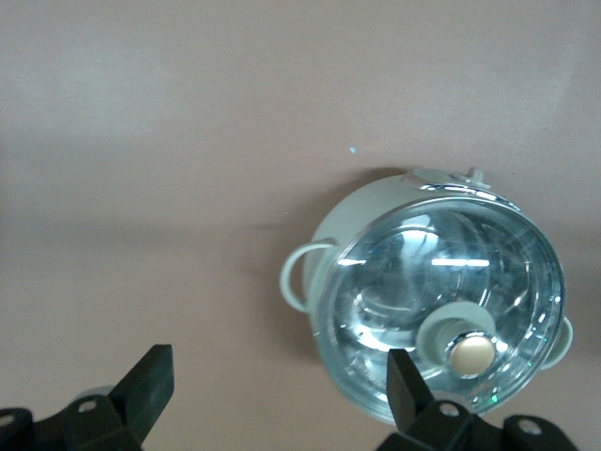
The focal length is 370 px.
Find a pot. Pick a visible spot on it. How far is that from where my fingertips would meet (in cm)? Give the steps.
Where the fingertips would meet: pixel (280, 367), depth: about 16.4 cm
Pot: pixel (426, 265), depth: about 41.1 cm
Forward = object depth - fingertip depth = 41.1 - 16.4 = 24.7 cm
Right of the fingertips: about 15.0 cm
Down from the fingertips: about -2.2 cm
Total distance = sqrt(forward^2 + right^2 + down^2) = sqrt(24.7^2 + 15.0^2 + (-2.2)^2) = 29.0 cm
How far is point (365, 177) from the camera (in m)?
0.44
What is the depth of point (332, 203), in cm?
44.6
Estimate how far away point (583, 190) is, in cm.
46.2
